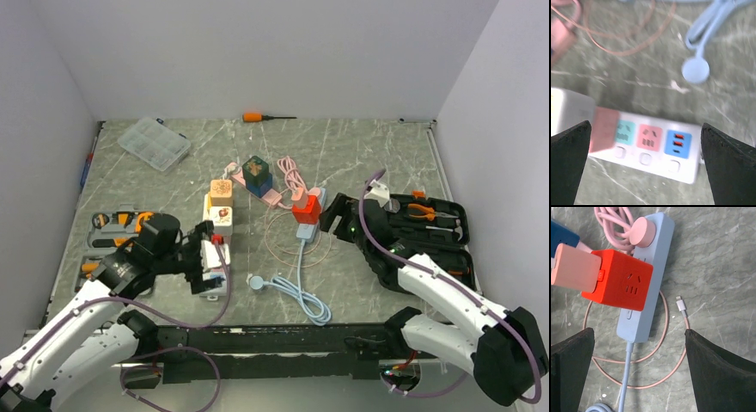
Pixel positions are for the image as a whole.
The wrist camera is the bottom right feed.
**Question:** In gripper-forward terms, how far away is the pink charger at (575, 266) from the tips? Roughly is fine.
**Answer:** 3 inches

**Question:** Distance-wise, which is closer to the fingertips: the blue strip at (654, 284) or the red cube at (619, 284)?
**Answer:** the red cube

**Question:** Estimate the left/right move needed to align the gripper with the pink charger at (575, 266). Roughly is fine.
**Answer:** left: 3 inches

